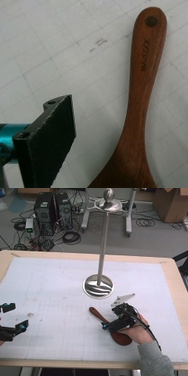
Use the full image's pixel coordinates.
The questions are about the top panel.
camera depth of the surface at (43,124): 7.3 centimeters
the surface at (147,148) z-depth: 11.3 centimeters
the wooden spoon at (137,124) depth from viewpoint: 11.1 centimeters
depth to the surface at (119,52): 14.5 centimeters
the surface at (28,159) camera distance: 6.5 centimeters
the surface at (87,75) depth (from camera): 14.5 centimeters
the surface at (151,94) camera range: 12.6 centimeters
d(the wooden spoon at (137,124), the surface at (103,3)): 11.2 centimeters
